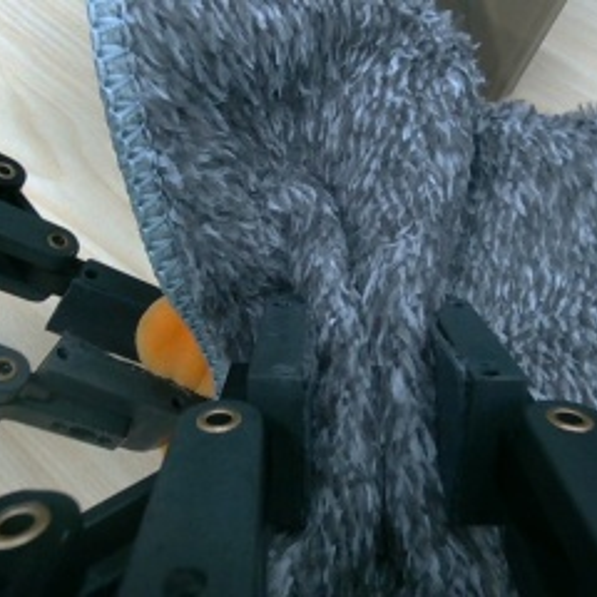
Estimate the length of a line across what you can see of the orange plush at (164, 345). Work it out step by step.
True size ≈ 2.1 cm
Edge pixels: (144, 315), (195, 391)
Size in the image = √((195 - 144)² + (391 - 315)²) = 92 px
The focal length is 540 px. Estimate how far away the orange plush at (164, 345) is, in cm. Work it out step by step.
Depth = focal length · true size / size in the image = 540 · 2.1 / 92 = 12.3 cm
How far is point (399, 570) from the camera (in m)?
0.080
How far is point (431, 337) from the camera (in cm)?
9.0
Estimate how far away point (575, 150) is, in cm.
10.9
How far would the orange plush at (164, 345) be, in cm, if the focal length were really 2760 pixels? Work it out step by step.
Depth = focal length · true size / size in the image = 2760 · 2.1 / 92 = 63.0 cm
